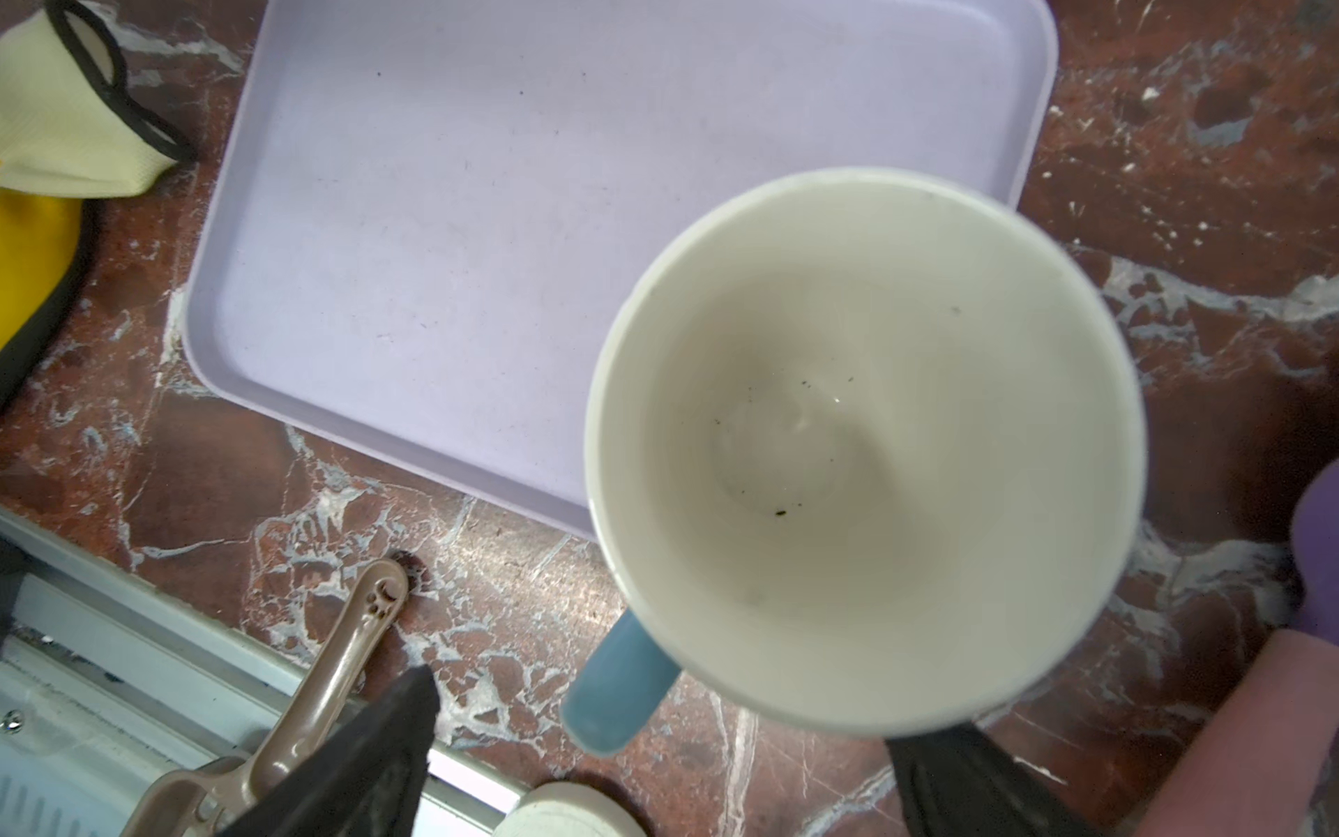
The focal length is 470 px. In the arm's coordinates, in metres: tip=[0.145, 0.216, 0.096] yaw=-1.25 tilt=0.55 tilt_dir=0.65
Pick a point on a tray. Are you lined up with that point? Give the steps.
Tray: at (476, 155)
Spot straight below the gripper: (646, 691)
Offset right in the image ~ -0.089 m
Offset up in the image ~ 0.160 m
Image right, in the arm's axes = (cos(yaw), sin(yaw)) = (cos(-1.25), sin(-1.25)) = (0.315, -0.949)
Image up, in the arm's axes = (-sin(yaw), cos(yaw)) = (0.949, 0.315)
Move = offset right * image right + offset up * image up = -0.089 * (0.315, -0.949) + 0.160 * (0.949, 0.315) = (0.124, 0.135) m
Target = tip + move = (0.145, 0.216) + (0.124, 0.135) = (0.269, 0.351) m
Length of the move = sqrt(0.124**2 + 0.135**2) = 0.183 m
Lined up (within 0.02 m)? 0.183 >= 0.02, so no
